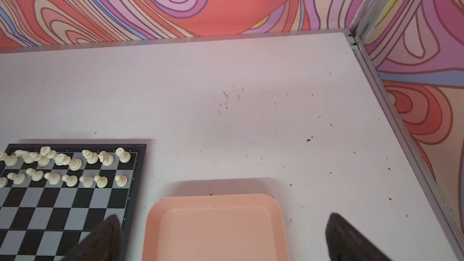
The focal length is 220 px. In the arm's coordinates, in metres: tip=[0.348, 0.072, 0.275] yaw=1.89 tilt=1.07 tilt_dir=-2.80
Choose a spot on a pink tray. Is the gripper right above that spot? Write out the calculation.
Pink tray: pixel (216, 250)
Spot straight below the gripper: (227, 252)
Gap right in the image: about -0.015 m
Gap up in the image: about 0.002 m
Image right, in the arm's axes = (cos(yaw), sin(yaw)) = (cos(1.89), sin(1.89)) = (-0.314, 0.949)
Image up, in the arm's axes = (-sin(yaw), cos(yaw)) = (-0.949, -0.314)
Move = gap right * image right + gap up * image up = -0.015 * (-0.314, 0.949) + 0.002 * (-0.949, -0.314) = (0.003, -0.015) m
New position = tip + move = (0.348, 0.072) + (0.003, -0.015) = (0.351, 0.057) m
Length of the move = sqrt(0.003^2 + (-0.015)^2) = 0.015 m
Lined up (within 0.02 m)? 0.015 < 0.02, so yes
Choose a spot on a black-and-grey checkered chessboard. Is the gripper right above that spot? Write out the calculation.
Black-and-grey checkered chessboard: pixel (29, 219)
Spot straight below the gripper: (227, 252)
Gap right in the image: about -0.293 m
Gap up in the image: about 0.042 m
Image right, in the arm's axes = (cos(yaw), sin(yaw)) = (cos(1.89), sin(1.89)) = (-0.314, 0.949)
Image up, in the arm's axes = (-sin(yaw), cos(yaw)) = (-0.949, -0.314)
Move = gap right * image right + gap up * image up = -0.293 * (-0.314, 0.949) + 0.042 * (-0.949, -0.314) = (0.052, -0.291) m
New position = tip + move = (0.348, 0.072) + (0.052, -0.291) = (0.400, -0.219) m
Length of the move = sqrt(0.052^2 + (-0.291)^2) = 0.296 m
Lined up (within 0.02 m)? 0.296 >= 0.02, so no
